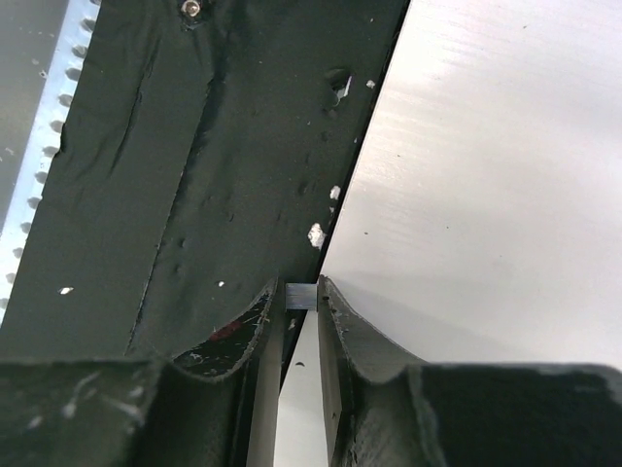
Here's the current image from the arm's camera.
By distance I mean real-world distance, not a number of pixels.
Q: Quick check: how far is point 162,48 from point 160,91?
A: 1.7 centimetres
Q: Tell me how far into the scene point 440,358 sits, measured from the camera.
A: 15.0 centimetres
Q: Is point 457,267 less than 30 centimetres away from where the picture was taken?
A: Yes
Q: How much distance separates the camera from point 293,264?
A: 15.1 centimetres
